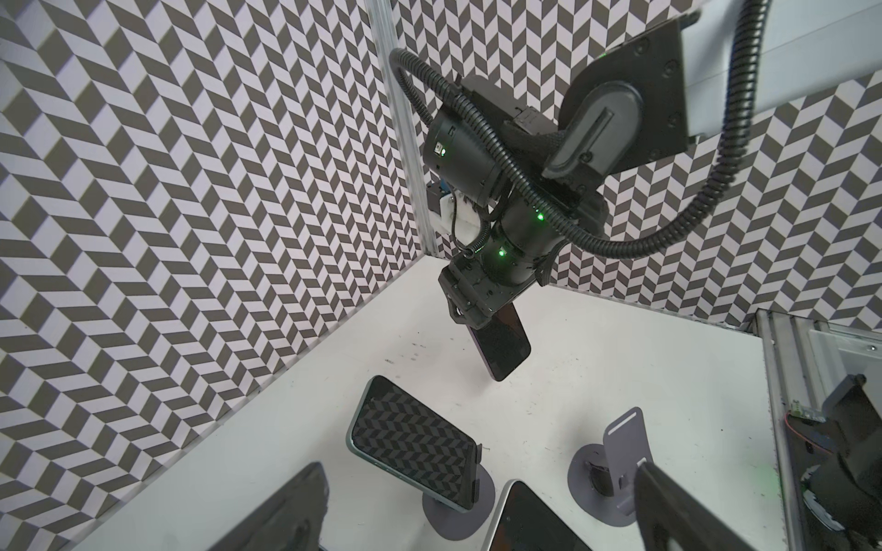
(1) Guess how far the phone at x=399, y=435 is from the lens.
Solution: roughly 28.2 centimetres
(2) Guess how far the round-based stand at x=595, y=503 is from the lens.
Solution: roughly 34.9 centimetres
(3) The phone at x=399, y=435 and the round-based stand at x=595, y=503: distance?
Solution: roughly 23.6 centimetres
(4) What would you say the width of the phone at x=399, y=435 is?
Solution: roughly 7.0 centimetres
